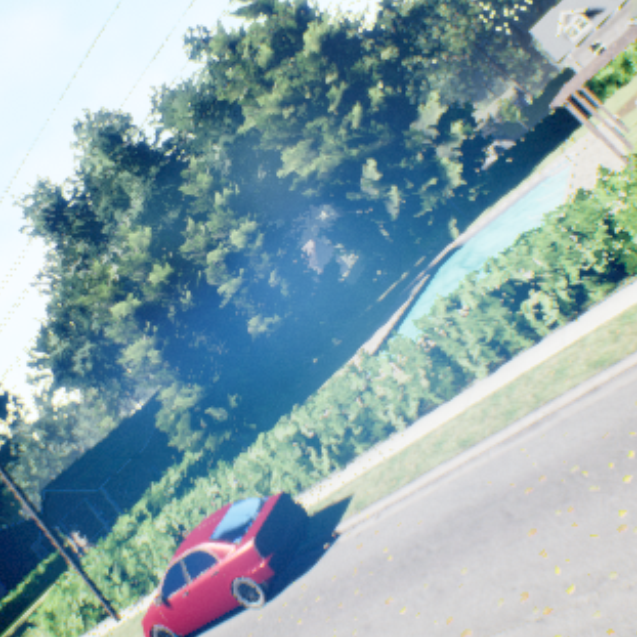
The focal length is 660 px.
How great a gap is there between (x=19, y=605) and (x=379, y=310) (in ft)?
124

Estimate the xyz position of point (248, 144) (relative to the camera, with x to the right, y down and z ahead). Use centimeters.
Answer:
(-763, -1885, 6823)

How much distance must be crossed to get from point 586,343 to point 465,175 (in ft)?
125

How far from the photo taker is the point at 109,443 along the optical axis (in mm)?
44023

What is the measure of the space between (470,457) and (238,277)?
2979 centimetres

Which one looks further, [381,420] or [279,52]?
[279,52]

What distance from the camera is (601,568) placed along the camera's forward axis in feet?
23.6

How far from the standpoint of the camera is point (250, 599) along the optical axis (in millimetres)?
13324

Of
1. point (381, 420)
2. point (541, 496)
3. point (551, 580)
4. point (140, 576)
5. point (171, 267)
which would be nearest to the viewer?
point (551, 580)

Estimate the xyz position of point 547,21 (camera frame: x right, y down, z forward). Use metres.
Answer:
(23.13, -30.95, 69.24)

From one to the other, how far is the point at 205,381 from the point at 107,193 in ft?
70.6

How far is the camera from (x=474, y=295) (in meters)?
14.2

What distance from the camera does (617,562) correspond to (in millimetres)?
7096

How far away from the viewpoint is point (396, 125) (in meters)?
48.4

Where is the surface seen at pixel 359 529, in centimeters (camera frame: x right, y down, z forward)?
(64, 382, 1295)

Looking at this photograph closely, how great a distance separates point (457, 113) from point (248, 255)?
57.7ft

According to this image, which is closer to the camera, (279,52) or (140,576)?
(140,576)

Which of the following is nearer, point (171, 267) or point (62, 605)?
point (62, 605)

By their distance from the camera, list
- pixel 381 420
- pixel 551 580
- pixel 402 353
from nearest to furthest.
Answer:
pixel 551 580 → pixel 402 353 → pixel 381 420

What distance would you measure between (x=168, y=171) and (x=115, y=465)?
28469 mm

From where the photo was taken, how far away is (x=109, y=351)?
5394cm

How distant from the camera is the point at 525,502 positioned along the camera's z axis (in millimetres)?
9319

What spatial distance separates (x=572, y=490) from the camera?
28.7 ft
